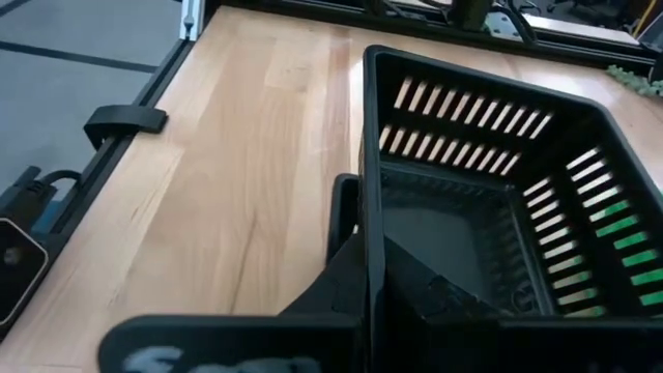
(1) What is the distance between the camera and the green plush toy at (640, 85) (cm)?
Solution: 46.8
